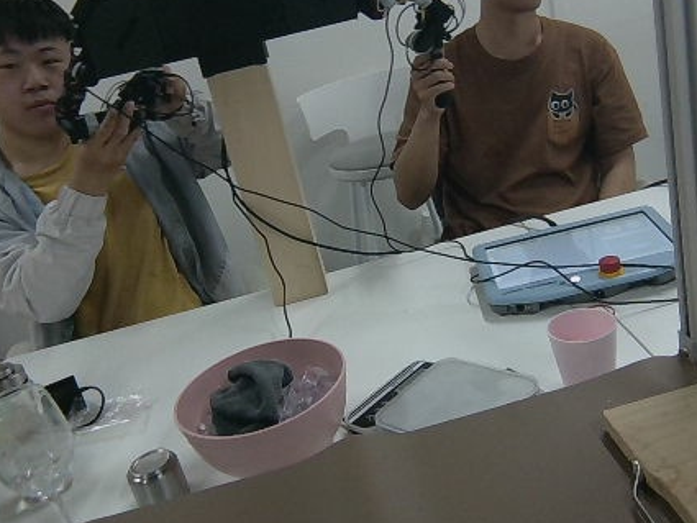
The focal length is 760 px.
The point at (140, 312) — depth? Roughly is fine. 1552 mm.
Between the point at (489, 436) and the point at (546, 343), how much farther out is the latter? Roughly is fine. 313 mm.
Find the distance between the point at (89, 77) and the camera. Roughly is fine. 1157 mm.
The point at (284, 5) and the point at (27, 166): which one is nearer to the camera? The point at (284, 5).
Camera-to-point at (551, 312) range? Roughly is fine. 1041 mm.
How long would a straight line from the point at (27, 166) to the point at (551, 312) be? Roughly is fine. 974 mm.
